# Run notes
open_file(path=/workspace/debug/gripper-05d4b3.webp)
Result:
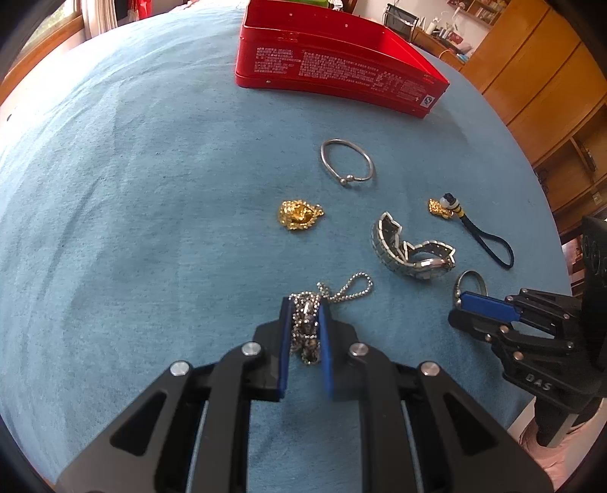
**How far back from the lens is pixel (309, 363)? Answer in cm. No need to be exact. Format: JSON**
{"answer_cm": 12}

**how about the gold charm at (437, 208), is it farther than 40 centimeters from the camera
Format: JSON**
{"answer": false}

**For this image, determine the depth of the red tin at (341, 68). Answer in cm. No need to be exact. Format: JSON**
{"answer_cm": 18}

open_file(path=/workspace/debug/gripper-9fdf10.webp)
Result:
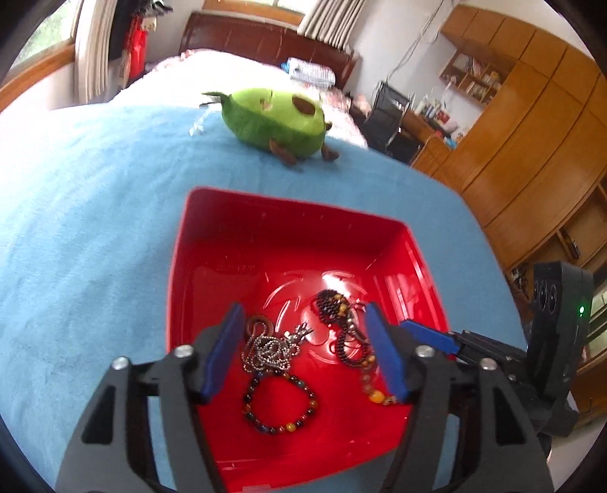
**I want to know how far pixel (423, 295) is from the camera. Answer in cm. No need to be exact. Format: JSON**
{"answer_cm": 24}

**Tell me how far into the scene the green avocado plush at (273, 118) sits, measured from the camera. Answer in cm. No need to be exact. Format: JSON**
{"answer_cm": 31}

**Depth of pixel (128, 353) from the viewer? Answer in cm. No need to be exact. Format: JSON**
{"answer_cm": 14}

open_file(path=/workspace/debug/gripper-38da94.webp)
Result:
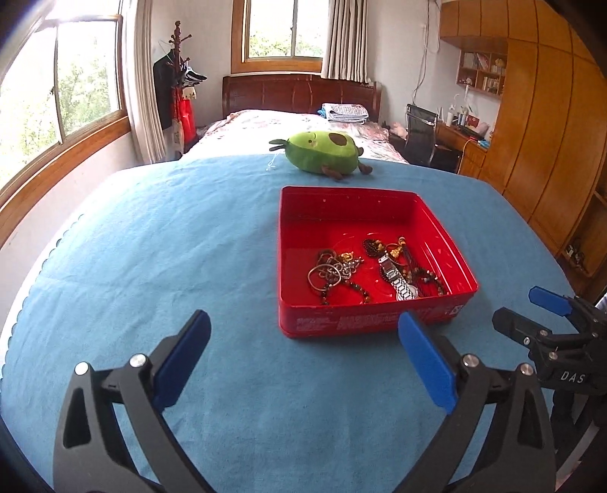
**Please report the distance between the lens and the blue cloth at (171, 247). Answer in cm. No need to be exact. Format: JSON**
{"answer_cm": 36}

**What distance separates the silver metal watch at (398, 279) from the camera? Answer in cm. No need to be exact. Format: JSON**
{"answer_cm": 32}

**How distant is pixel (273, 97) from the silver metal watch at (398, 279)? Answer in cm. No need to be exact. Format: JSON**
{"answer_cm": 265}

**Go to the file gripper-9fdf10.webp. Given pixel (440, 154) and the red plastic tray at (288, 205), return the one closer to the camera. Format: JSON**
{"answer": "red plastic tray at (288, 205)"}

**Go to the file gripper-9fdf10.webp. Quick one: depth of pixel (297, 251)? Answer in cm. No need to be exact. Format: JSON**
{"answer_cm": 27}

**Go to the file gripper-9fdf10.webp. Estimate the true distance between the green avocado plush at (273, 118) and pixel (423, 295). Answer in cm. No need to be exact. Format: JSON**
{"answer_cm": 32}

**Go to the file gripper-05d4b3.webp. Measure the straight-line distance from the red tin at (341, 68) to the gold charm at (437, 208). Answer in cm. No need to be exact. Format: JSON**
{"answer_cm": 17}

